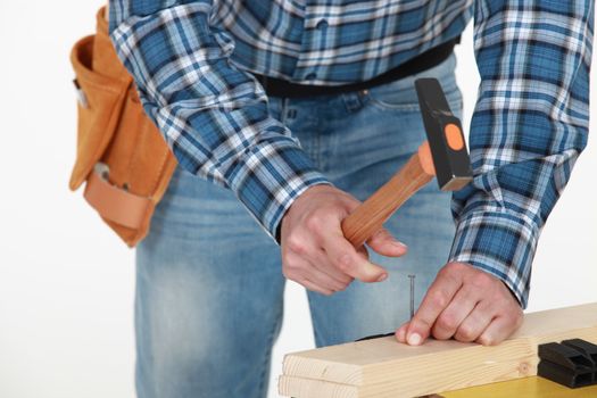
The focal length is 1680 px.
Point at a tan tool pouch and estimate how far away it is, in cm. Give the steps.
Location: (115, 140)
Edge pixels: (99, 10), (138, 240)
Apparent size = √((138 − 99)² + (240 − 10)²) = 233 px
Physical size ≈ 30.9 cm
Distance = focal length × physical size / apparent size = 1680 × 30.9 / 233 = 222.8 cm
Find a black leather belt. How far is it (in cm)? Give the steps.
Location: (373, 82)
Edge pixels: (268, 93), (459, 41)
Apparent size = √((459 − 268)² + (93 − 41)²) = 198 px
Physical size ≈ 25.1 cm
Distance = focal length × physical size / apparent size = 1680 × 25.1 / 198 = 213.0 cm
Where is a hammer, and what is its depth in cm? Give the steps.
Location: (417, 166)
Edge pixels: (357, 247), (455, 116)
Apparent size = √((455 − 357)² + (247 − 116)²) = 164 px
Physical size ≈ 15.5 cm
Distance = focal length × physical size / apparent size = 1680 × 15.5 / 164 = 158.8 cm
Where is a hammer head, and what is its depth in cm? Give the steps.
Location: (444, 137)
Edge pixels: (425, 79), (458, 189)
Apparent size = √((458 − 425)² + (189 − 79)²) = 115 px
Physical size ≈ 10.7 cm
Distance = focal length × physical size / apparent size = 1680 × 10.7 / 115 = 156.3 cm
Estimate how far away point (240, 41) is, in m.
2.092
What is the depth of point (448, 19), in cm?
213.5
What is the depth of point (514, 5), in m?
1.894
